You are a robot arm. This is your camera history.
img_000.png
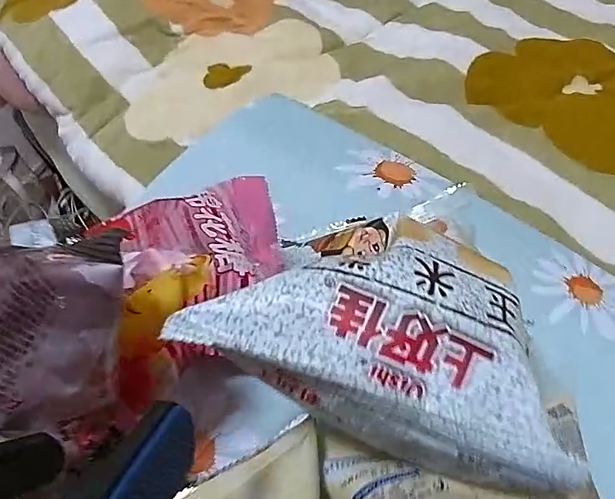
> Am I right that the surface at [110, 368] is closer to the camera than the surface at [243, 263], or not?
Yes.
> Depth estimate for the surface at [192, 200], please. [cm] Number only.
23.7
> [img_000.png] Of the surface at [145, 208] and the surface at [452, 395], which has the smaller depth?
surface at [452, 395]
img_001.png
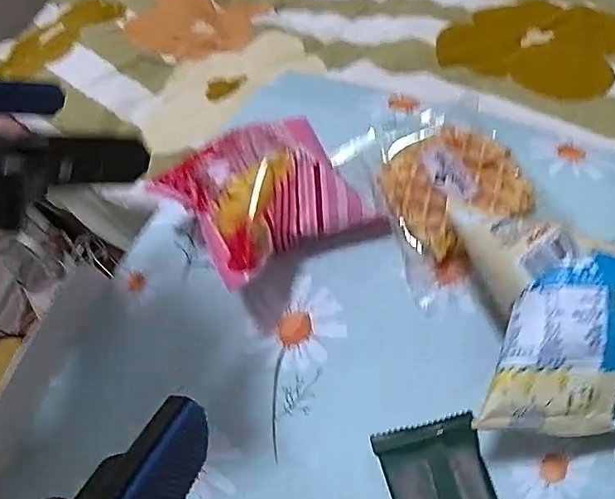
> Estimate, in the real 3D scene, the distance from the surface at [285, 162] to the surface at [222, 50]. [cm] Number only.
57.0
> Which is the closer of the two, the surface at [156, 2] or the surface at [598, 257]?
surface at [598, 257]
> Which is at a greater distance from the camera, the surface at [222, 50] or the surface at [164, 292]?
surface at [222, 50]
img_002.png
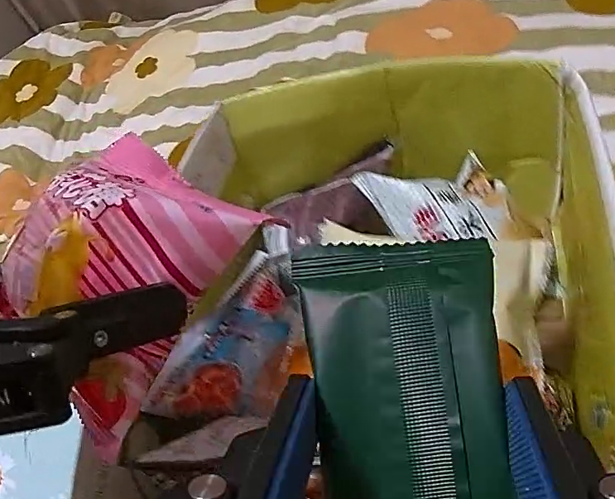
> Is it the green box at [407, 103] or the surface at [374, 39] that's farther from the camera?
surface at [374, 39]
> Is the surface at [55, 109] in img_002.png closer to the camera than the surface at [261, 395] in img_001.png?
No.
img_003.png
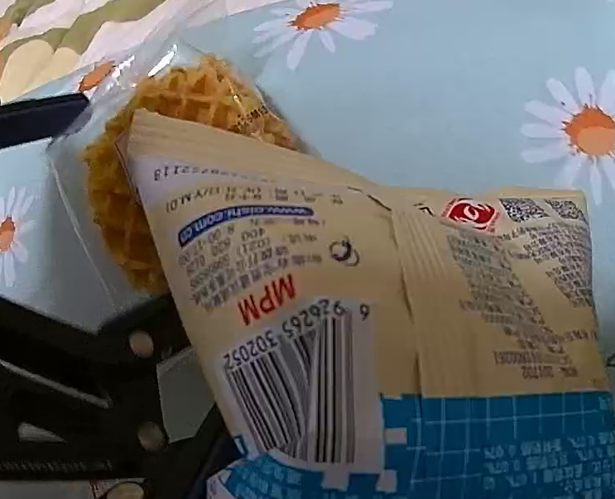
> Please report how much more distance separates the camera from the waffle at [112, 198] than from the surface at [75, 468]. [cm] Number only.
7.4
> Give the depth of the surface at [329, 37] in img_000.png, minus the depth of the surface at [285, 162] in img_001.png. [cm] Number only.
38.5
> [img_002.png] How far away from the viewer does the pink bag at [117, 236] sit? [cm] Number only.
16.7
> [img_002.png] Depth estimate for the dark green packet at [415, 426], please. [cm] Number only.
11.0
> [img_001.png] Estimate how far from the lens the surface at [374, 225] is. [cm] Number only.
30.9
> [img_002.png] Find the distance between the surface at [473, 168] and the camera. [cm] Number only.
32.8
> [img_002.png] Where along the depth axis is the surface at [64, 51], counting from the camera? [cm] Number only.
137.1
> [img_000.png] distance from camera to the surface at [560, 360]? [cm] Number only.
21.9
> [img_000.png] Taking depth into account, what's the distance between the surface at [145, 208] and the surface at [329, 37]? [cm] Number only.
50.8
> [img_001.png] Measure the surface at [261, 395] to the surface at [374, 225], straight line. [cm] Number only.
12.2
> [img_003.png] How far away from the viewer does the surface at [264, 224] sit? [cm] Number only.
9.3
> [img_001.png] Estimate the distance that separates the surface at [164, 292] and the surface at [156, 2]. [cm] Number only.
71.9
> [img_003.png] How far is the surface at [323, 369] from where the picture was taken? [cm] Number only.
7.9
